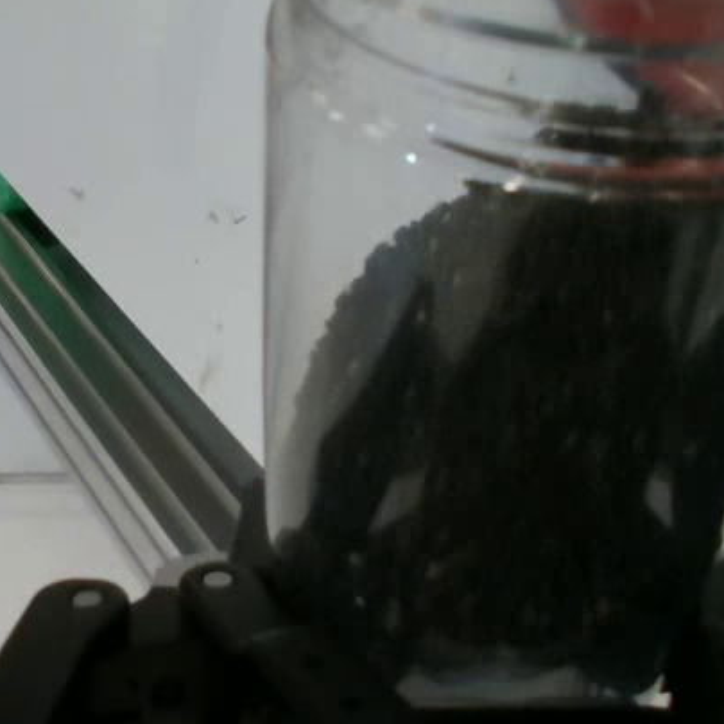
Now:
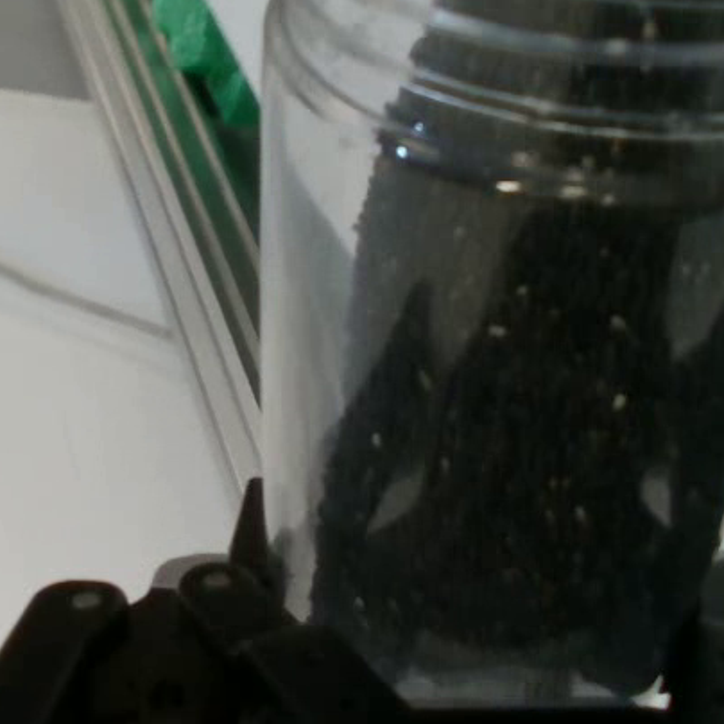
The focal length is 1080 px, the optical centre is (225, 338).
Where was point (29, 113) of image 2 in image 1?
out of view
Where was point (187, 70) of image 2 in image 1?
[7, 209]
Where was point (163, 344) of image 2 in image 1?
[61, 488]
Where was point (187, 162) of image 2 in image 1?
[29, 297]
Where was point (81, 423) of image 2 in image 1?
out of view
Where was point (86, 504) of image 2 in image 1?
hidden
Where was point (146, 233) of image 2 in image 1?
[15, 383]
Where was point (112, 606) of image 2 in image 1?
on the gripper
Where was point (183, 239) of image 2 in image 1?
[43, 377]
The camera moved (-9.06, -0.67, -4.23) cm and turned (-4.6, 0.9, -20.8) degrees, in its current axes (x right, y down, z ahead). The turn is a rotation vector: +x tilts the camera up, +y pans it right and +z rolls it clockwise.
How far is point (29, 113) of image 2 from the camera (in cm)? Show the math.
Same point in image 1: out of view, so can't triangulate
Depth ~ 86.7 cm
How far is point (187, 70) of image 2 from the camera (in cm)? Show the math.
Same point in image 1: (7, 209)
Lens distortion: small
Corrected for the turn = (7, 209) rotated by (4.6, -0.9, 20.8) degrees = (63, 48)
Disparity in x = 63 - 187 = -124 px
Pixels from centre = 63 - 225 = -162 px
Depth = (focal length * move right - pixels from centre * move ahead) / disparity = (1080 * (-9.06) - (-162) * (-4.23)) / (-124) = (-9784.8 - 685.26) / (-124) = -10470.06 / (-124) = 84.4 cm
